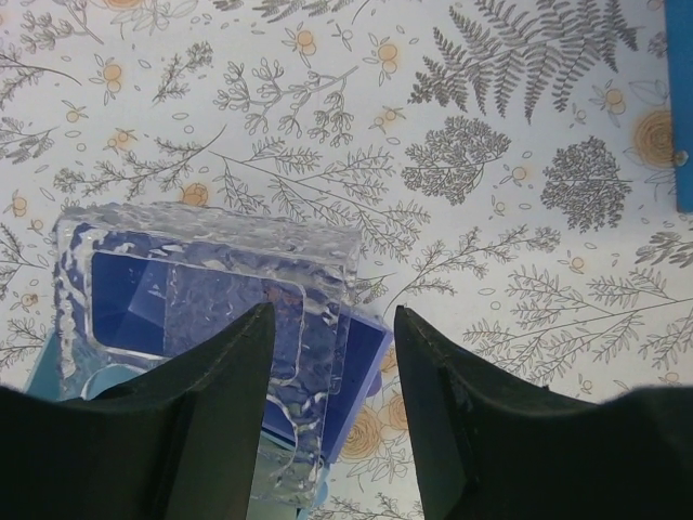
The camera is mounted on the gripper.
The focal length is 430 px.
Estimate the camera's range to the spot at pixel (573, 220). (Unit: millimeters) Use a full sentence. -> Measured from the camera, the spot at pixel (573, 220) is 285 millimeters away.
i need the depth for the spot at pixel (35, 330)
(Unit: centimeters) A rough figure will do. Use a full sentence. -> Looking through the camera, the spot at pixel (35, 330) is about 30 centimeters away.
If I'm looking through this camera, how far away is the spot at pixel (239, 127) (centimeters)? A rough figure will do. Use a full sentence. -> The z-distance from the camera to the spot at pixel (239, 127) is 29 centimeters.
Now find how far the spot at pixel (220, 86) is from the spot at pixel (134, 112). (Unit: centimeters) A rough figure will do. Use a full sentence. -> Between the spot at pixel (134, 112) and the spot at pixel (220, 86), the distance is 6 centimeters.
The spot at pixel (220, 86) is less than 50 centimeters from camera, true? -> yes
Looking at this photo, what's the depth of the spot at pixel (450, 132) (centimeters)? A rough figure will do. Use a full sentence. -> The z-distance from the camera to the spot at pixel (450, 132) is 29 centimeters.
